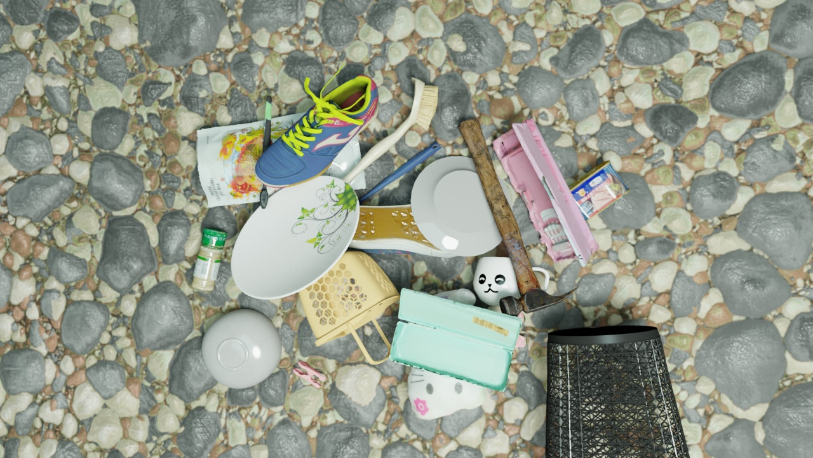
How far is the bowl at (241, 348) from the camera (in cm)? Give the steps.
Edge pixels: (201, 348), (281, 348)
True span parallel to the image plane ≈ 13.6 cm
Apparent span = 281 - 201 = 80 px
Focal length ≈ 580 px
Distance = focal length · true span / apparent span = 580 · 13.6 / 80 = 98.6 cm
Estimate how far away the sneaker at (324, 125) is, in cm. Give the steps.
Edge pixels: (356, 77), (291, 185)
True span parallel to the image plane ≈ 20.1 cm
Apparent span = √((356 - 291)² + (185 - 77)²) = 126 px
Distance = focal length · true span / apparent span = 580 · 20.1 / 126 = 92.5 cm
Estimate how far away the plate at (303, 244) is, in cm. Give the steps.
Edge pixels: (240, 290), (350, 185)
True span parallel to the image plane ≈ 23.6 cm
Apparent span = √((350 - 240)² + (290 - 185)²) = 152 px
Distance = focal length · true span / apparent span = 580 · 23.6 / 152 = 90.1 cm
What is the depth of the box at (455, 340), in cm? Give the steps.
Edge pixels: (396, 324), (512, 354)
True span parallel to the image plane ≈ 18.3 cm
Apparent span = √((512 - 396)² + (354 - 324)²) = 120 px
Distance = focal length · true span / apparent span = 580 · 18.3 / 120 = 88.5 cm
